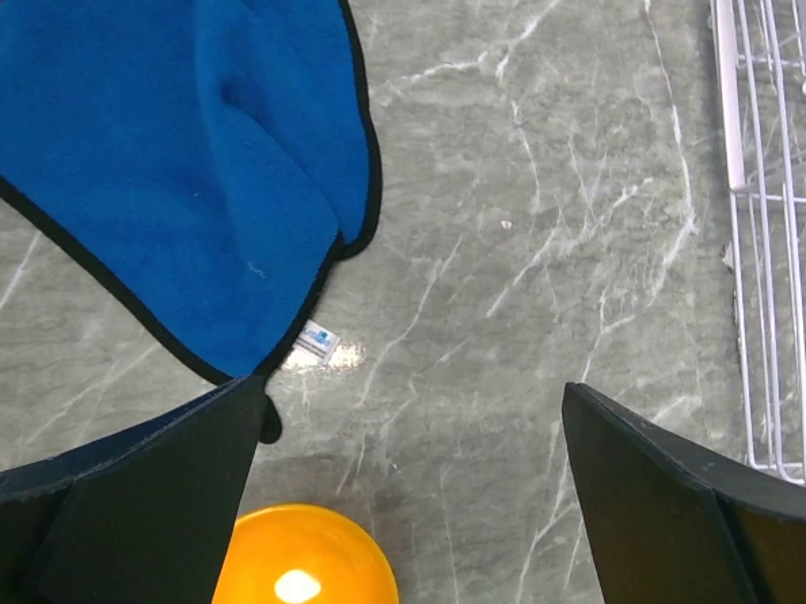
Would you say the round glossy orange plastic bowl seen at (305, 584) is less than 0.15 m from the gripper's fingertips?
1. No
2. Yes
1.

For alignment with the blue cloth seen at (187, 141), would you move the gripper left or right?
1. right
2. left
2.

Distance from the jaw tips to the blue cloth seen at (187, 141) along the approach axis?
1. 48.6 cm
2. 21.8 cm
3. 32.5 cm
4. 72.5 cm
2.

